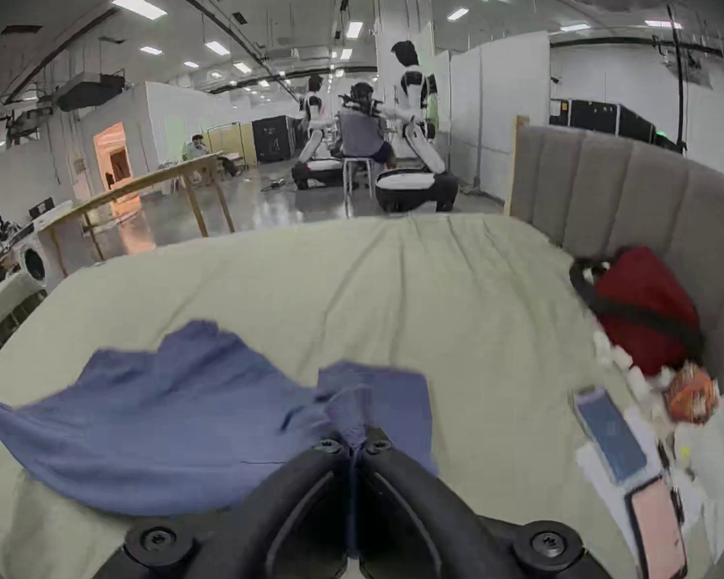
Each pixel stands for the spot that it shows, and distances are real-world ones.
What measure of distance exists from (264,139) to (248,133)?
19.16 inches

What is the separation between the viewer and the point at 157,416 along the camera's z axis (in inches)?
10.13

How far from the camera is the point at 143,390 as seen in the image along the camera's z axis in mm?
313

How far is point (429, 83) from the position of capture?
70.58 inches

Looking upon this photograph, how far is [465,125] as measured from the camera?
9.536 ft

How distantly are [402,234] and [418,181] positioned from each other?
1619 millimetres

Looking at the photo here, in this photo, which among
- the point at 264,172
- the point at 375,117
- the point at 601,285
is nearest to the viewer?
the point at 601,285

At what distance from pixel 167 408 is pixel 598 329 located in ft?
2.235

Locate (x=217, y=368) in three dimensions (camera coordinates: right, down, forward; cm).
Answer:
(-21.3, 11.3, 36.5)

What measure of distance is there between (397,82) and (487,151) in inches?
51.11

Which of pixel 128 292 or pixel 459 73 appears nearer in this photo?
pixel 128 292

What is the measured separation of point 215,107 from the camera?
5833mm

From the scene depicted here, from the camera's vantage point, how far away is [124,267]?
0.801 m

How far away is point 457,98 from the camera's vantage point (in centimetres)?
288.5

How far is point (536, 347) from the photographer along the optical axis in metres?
0.372

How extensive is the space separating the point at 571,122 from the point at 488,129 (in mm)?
1756

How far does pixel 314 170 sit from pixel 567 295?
11.145 ft

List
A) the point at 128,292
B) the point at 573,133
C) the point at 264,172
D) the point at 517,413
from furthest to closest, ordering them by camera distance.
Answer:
the point at 264,172
the point at 128,292
the point at 573,133
the point at 517,413

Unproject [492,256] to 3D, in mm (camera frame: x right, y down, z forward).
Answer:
(317, -84, 630)

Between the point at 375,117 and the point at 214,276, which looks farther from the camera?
the point at 375,117

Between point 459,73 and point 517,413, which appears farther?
point 459,73

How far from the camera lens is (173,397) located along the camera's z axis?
31.3 centimetres

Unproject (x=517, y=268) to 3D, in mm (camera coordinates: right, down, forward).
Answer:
(356, -52, 575)
